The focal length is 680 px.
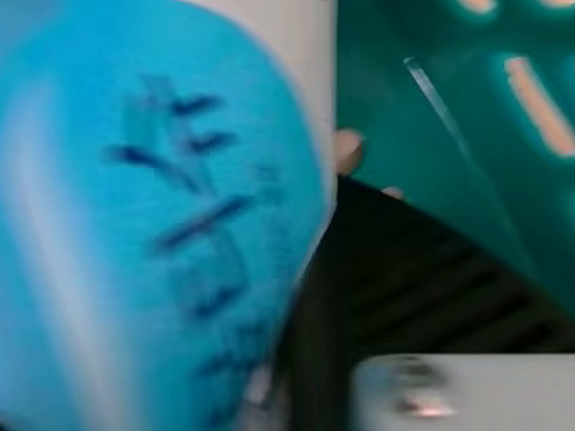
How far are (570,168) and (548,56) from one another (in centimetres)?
2.7

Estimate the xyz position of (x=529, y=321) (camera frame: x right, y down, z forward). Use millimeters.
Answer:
(29, 12, 88)

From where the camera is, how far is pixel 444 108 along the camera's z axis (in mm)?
147

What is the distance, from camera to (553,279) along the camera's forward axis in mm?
166

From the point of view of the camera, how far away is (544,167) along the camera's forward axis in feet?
0.45

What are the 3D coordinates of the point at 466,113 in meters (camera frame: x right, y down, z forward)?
(0.037, -0.021, 0.144)

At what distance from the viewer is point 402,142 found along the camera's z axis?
0.15m

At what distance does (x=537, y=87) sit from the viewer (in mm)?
121

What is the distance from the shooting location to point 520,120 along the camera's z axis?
0.13m

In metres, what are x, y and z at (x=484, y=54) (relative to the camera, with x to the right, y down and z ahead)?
(0.036, -0.030, 0.126)

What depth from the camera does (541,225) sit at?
0.15 meters

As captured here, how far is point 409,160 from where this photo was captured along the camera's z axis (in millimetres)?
151

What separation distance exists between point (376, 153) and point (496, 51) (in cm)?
3.5

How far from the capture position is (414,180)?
15.3cm
